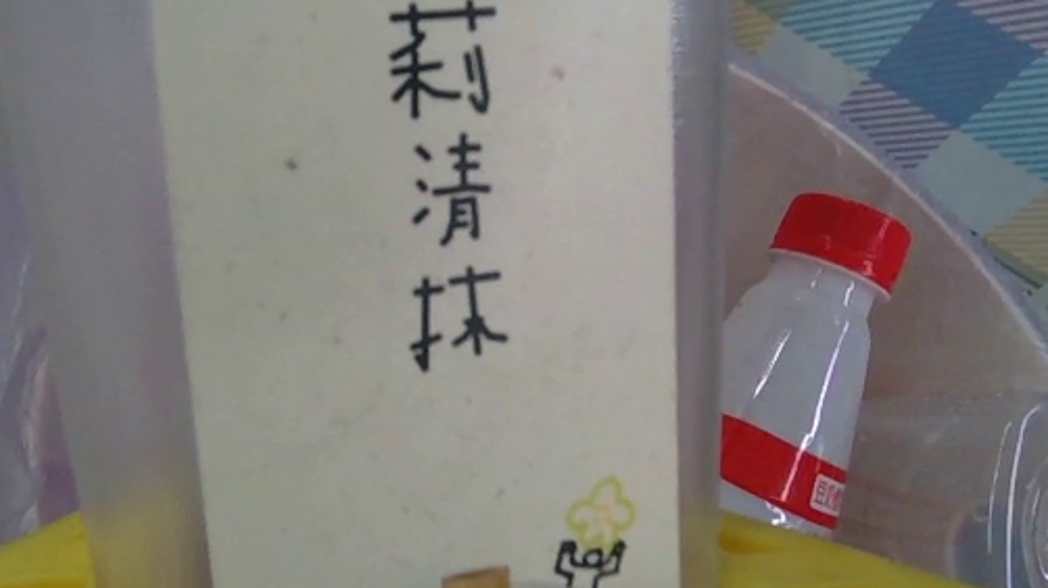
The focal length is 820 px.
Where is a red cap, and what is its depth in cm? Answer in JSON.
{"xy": [852, 236], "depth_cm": 20.1}
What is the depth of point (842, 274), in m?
0.202
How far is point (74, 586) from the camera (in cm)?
7.0
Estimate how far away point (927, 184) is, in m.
0.737
